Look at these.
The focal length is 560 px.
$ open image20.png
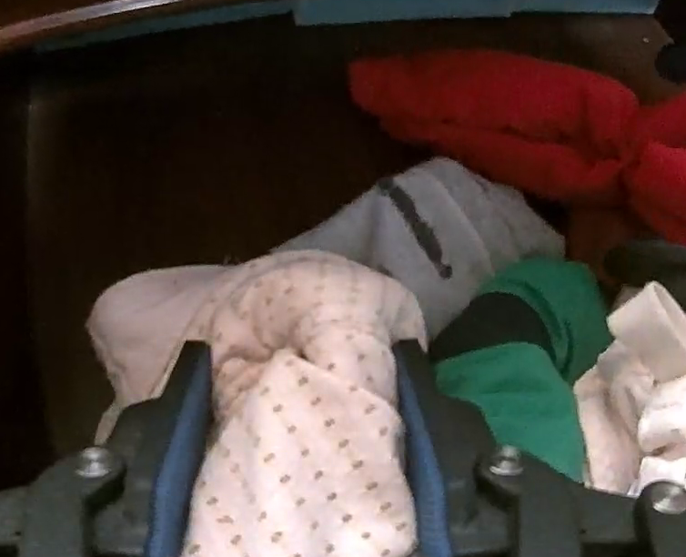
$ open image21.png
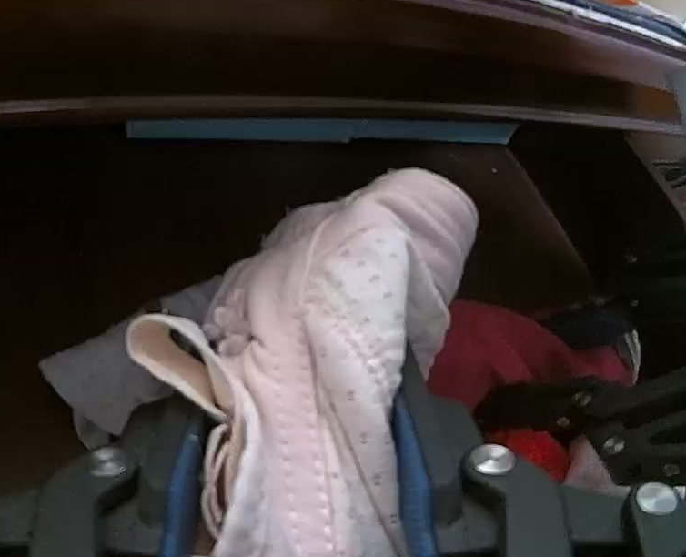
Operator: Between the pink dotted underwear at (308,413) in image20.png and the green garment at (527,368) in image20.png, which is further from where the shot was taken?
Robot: It's the green garment.
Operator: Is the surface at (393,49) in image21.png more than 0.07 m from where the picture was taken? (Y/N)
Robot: Y
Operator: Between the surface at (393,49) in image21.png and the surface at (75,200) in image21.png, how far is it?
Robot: Looks like 0.151 m.
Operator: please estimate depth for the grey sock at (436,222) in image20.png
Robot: Roughly 0.168 m from the viewpoint.
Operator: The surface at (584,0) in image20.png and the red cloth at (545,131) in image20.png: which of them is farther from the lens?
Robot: Looks like the surface at (584,0) in image20.png.
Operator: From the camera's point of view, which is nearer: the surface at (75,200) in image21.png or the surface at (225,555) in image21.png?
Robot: The surface at (225,555) in image21.png is in front.
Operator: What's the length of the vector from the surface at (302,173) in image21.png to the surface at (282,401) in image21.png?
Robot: About 0.195 m.
